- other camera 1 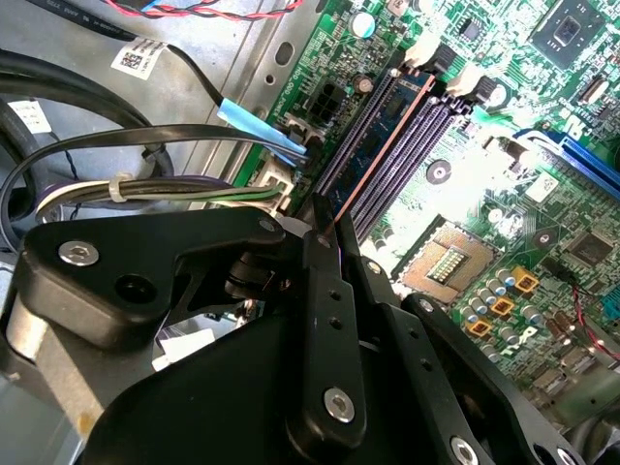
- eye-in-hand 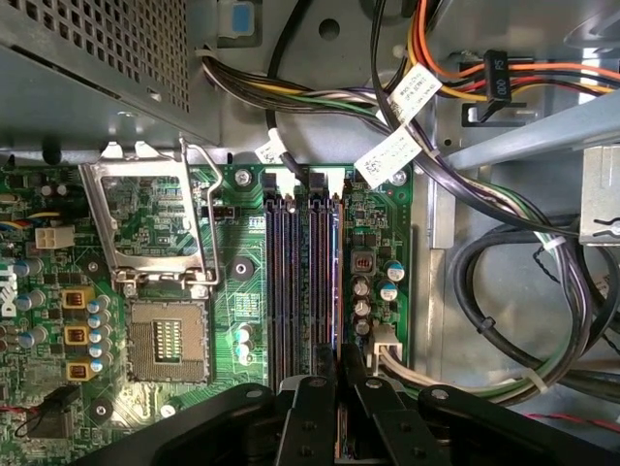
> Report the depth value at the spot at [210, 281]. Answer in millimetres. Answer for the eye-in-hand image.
183
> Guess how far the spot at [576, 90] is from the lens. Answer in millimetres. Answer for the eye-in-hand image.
158
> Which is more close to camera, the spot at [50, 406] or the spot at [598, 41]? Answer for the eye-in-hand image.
spot at [598, 41]
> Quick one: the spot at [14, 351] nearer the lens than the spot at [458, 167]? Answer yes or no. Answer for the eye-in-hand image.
no
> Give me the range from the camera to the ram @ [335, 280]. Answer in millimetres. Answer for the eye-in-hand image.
171
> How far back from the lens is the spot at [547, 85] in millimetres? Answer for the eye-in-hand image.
160
